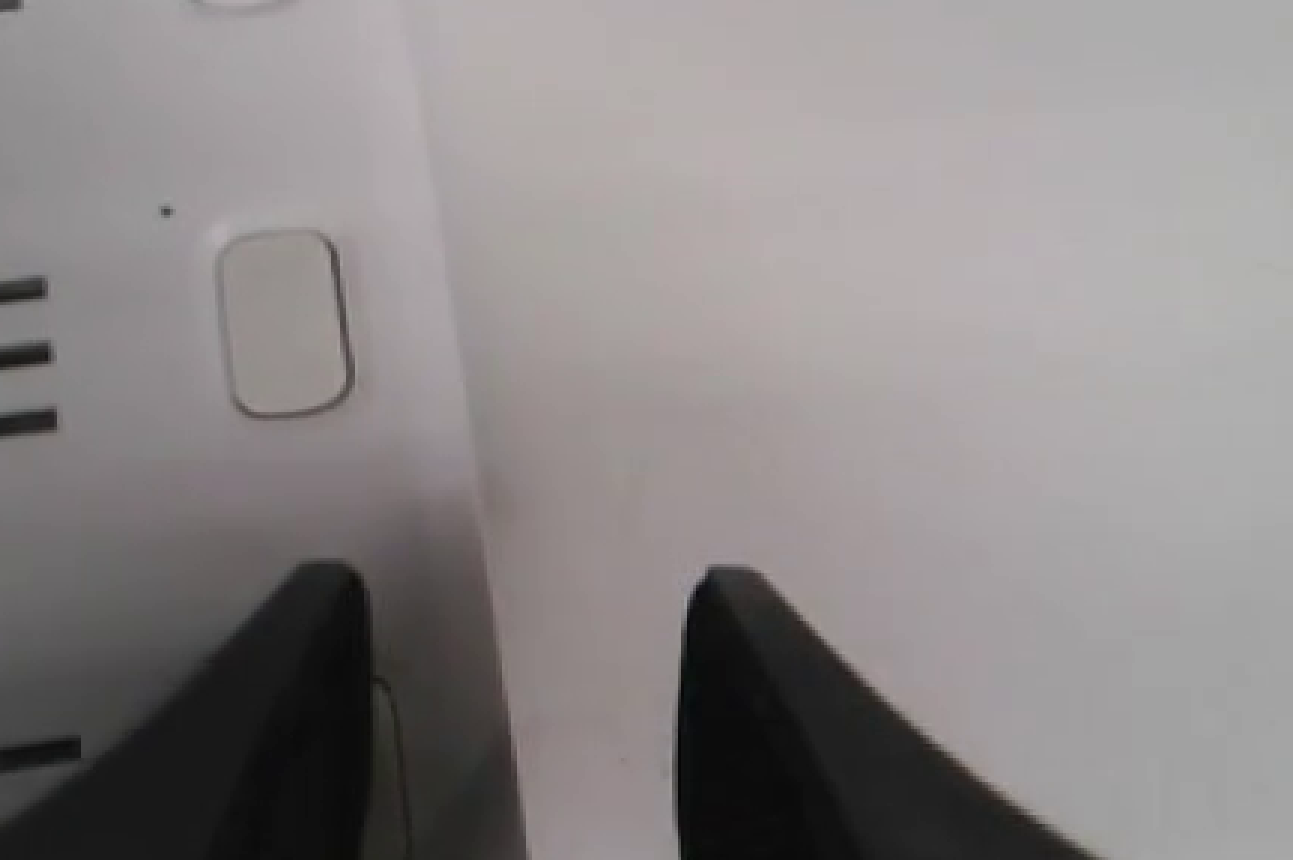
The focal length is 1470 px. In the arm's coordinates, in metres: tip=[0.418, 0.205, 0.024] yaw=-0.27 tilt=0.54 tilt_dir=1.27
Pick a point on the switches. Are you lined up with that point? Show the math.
Switches: pixel (392, 765)
Spot straight below the gripper: (517, 735)
Gap right in the image ≈ -0.011 m
Gap up in the image ≈ -0.003 m
Image right, in the arm's axes = (cos(yaw), sin(yaw)) = (cos(-0.27), sin(-0.27)) = (0.964, -0.267)
Image up, in the arm's axes = (-sin(yaw), cos(yaw)) = (0.267, 0.964)
Move = gap right * image right + gap up * image up = -0.011 * (0.964, -0.267) + (-0.003) * (0.267, 0.964) = (-0.011, 0.000) m
Target = tip + move = (0.418, 0.205) + (-0.011, 0.000) = (0.407, 0.205) m
Length of the move = sqrt((-0.011)^2 + 0.000^2) = 0.011 m
Lined up (within 0.02 m)? 0.011 < 0.02, so yes
